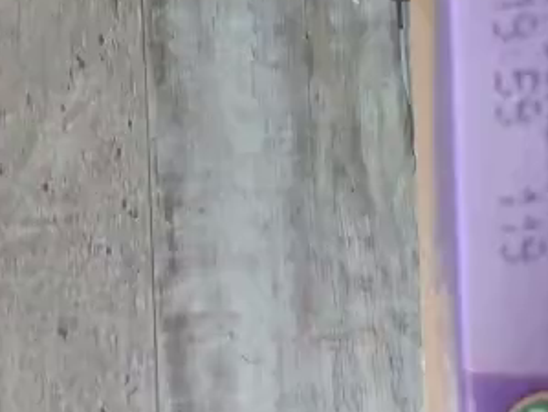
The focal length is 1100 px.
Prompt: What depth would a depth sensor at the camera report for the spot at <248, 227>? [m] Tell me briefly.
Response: The spot at <248, 227> sits about 0.376 m away.

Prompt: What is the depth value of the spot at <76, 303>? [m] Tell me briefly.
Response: Its depth is about 0.382 m.

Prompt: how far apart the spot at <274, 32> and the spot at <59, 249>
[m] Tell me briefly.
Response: About 0.103 m apart.

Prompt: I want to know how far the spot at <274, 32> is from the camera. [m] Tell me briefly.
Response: It's about 0.374 m away.

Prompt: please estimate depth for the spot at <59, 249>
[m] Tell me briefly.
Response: 0.382 m, roughly.

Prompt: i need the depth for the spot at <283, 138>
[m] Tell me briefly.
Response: It's roughly 0.374 m from the lens.

